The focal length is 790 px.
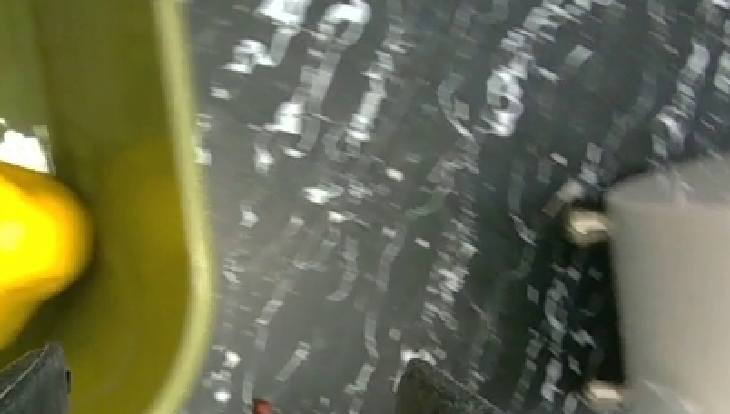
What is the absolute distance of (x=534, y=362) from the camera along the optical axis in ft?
1.873

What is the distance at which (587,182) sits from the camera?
1.934 ft

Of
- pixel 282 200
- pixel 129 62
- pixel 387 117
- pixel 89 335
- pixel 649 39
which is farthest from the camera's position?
pixel 649 39

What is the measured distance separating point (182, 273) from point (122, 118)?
0.067 metres

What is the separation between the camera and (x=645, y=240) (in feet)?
1.607

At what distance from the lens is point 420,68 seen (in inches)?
20.05

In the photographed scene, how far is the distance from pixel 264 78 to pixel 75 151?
0.141 m

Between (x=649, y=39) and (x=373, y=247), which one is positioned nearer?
(x=373, y=247)

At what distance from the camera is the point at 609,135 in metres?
0.599

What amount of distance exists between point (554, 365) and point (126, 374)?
38.3 centimetres

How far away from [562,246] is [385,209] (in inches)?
5.94

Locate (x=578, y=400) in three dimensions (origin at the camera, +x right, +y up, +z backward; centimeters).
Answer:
(15.4, -14.3, -59.5)

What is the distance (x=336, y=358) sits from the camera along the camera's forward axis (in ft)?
1.587

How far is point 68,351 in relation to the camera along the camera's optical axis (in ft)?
1.051

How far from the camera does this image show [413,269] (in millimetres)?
512

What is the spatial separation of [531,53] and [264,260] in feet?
0.774

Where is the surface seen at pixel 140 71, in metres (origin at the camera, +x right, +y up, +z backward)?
(-0.077, 0.046, -0.265)

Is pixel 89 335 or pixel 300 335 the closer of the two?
pixel 89 335

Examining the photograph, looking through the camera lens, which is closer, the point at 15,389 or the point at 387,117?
the point at 15,389

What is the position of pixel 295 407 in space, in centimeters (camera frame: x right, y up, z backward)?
(-4.2, -12.2, -46.9)

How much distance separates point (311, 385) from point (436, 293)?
0.105 meters

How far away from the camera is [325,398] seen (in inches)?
18.92

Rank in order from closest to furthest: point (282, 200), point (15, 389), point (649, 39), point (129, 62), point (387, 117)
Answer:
point (15, 389)
point (129, 62)
point (282, 200)
point (387, 117)
point (649, 39)
